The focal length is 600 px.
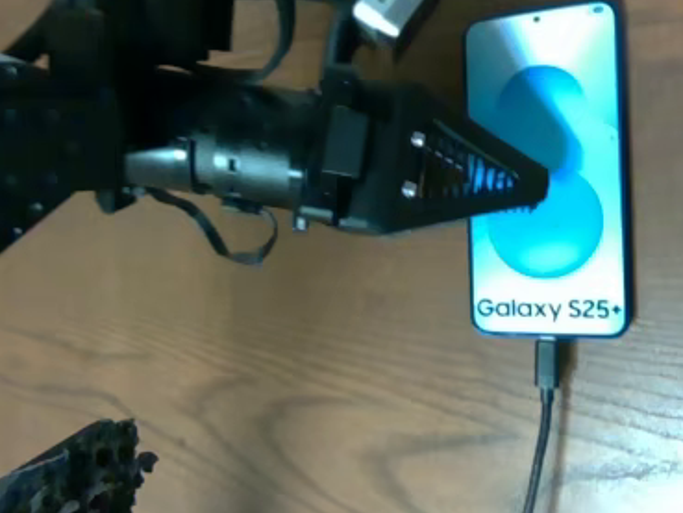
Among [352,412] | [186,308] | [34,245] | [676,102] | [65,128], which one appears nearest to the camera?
[65,128]

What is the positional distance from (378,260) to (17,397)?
63.5 centimetres

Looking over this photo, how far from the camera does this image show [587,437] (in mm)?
287

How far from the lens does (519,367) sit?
312 mm

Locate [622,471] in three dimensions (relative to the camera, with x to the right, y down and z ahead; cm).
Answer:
(13.4, 10.2, 27.6)

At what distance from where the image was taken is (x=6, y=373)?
2.740ft

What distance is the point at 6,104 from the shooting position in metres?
0.218

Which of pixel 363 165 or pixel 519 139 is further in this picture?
pixel 519 139

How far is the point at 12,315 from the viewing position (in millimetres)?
816

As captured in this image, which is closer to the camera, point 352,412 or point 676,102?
point 676,102

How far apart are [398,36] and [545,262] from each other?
0.128 metres

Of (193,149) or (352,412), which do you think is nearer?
(193,149)

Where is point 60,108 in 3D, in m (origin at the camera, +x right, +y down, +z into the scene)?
(-0.101, -0.054, 0.227)

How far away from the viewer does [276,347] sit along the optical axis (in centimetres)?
45.1

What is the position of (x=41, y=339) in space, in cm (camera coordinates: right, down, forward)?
(-35.1, 9.8, 75.2)

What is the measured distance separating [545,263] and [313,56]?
0.737 feet

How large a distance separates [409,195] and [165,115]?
11.2 centimetres

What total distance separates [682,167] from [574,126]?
0.170 feet

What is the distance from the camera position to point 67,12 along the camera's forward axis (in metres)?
0.247

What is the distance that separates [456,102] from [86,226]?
0.473 meters

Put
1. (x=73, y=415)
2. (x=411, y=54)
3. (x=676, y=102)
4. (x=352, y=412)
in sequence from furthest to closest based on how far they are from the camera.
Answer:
(x=73, y=415) → (x=352, y=412) → (x=411, y=54) → (x=676, y=102)

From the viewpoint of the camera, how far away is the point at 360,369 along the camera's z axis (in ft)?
1.288

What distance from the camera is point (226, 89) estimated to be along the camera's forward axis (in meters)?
0.271
